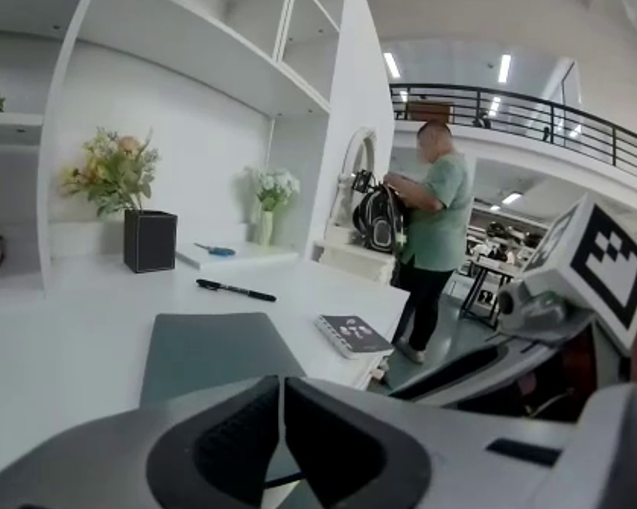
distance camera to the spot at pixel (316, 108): 0.689 m
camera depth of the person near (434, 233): 1.269 m
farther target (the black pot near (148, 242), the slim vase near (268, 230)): the slim vase
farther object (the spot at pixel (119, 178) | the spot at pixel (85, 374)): the spot at pixel (119, 178)
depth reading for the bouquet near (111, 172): 0.335 m
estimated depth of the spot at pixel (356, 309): 0.450 m
